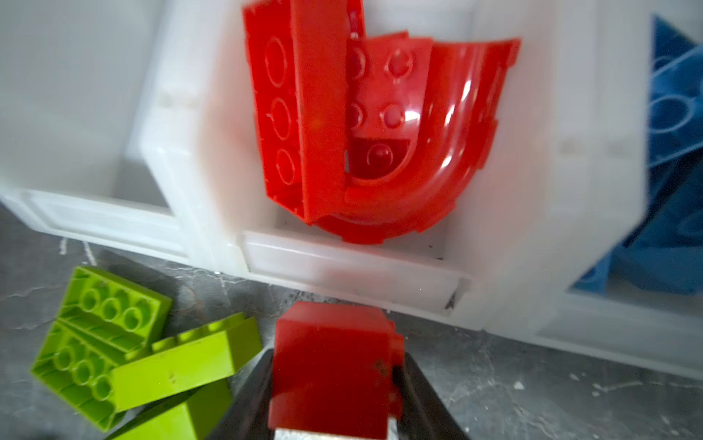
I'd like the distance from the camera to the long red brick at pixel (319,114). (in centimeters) 7.9 cm
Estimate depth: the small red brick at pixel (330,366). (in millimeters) 79 mm
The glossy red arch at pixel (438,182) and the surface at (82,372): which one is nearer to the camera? the glossy red arch at pixel (438,182)
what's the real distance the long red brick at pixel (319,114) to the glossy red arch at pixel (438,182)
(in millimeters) 55 mm
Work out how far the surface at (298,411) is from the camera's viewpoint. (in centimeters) 7.8 cm
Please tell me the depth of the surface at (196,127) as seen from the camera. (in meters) 0.079 m
